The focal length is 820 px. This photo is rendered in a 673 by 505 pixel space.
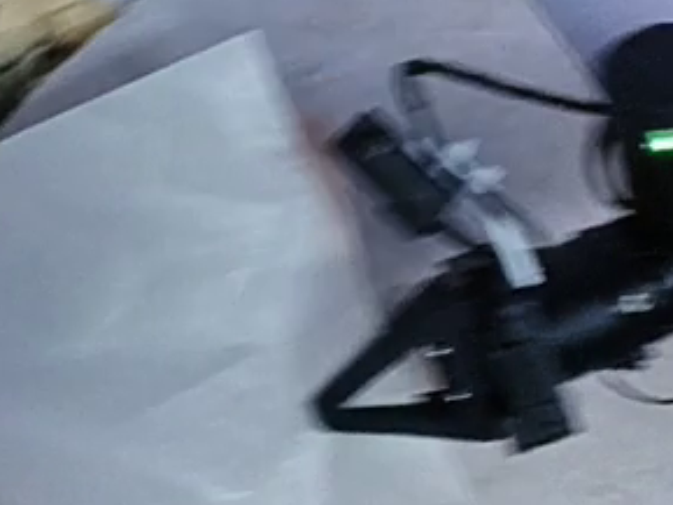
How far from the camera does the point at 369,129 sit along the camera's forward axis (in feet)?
1.042

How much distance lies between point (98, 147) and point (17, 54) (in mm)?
99

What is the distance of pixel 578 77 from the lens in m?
0.753

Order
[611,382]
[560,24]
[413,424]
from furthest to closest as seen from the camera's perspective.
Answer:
[560,24] > [611,382] > [413,424]

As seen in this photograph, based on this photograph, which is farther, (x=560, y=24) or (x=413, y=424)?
(x=560, y=24)

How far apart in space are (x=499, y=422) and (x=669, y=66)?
0.148 metres

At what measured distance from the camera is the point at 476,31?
719 mm

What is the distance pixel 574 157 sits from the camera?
687 mm

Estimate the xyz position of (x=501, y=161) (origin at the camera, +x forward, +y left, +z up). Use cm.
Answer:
(64.3, -13.2, 7.1)

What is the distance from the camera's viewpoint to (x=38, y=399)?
0.346 meters

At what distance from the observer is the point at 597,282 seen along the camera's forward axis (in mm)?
308

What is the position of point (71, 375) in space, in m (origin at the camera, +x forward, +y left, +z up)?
(0.348, 0.116, -0.056)

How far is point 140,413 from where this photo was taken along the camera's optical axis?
1.175ft

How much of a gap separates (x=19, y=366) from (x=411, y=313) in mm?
171

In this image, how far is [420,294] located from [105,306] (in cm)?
13.5

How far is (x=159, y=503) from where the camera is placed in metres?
0.364

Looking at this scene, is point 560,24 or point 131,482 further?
point 560,24

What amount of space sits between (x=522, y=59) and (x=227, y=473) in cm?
50.3

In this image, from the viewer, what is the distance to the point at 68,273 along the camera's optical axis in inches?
13.41

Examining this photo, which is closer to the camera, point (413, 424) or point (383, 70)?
point (413, 424)

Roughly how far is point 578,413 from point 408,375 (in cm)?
24.6

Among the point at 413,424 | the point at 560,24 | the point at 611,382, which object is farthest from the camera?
the point at 560,24

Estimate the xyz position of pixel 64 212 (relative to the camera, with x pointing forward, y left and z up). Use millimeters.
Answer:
(335, 115, 16)
